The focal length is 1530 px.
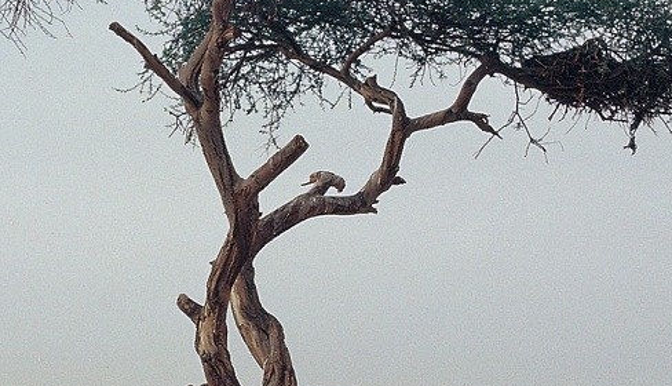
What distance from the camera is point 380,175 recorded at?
1138 cm

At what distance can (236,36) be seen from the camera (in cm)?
1129

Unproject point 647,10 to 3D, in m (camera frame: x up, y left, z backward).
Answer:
(1.47, -2.50, -12.78)

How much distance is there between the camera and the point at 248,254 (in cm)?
1089

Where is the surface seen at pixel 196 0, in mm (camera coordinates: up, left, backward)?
(1651, 1197, -13089)

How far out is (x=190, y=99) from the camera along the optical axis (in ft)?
35.9

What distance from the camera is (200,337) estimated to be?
35.8ft

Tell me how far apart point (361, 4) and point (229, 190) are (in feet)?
7.43

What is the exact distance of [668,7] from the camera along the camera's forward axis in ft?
42.2

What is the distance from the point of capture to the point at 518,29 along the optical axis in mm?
12473

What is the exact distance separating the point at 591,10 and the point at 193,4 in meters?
3.30

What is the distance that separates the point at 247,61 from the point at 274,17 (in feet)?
3.99

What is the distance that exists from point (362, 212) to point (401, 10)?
6.39 feet

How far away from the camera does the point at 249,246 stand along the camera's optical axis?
35.6 ft

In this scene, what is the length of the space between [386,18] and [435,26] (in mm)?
400

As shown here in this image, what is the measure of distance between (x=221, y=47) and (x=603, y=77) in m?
3.57

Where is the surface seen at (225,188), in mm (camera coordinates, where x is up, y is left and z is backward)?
(36, 792, -10926)

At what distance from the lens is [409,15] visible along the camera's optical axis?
40.5ft
